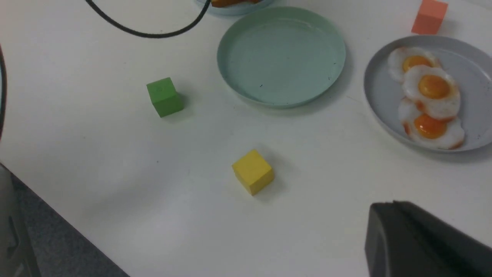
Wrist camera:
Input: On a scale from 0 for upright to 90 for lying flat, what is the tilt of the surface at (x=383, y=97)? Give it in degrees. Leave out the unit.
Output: 88
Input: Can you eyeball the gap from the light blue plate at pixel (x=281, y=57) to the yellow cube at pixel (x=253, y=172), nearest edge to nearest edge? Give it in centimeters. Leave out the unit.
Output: 8.6
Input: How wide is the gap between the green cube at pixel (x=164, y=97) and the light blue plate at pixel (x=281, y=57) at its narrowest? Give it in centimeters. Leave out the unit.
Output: 7.1
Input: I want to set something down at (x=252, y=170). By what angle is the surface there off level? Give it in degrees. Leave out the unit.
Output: 0
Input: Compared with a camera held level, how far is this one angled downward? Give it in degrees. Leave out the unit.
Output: 60
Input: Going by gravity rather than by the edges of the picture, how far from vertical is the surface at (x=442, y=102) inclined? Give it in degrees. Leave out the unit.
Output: 82
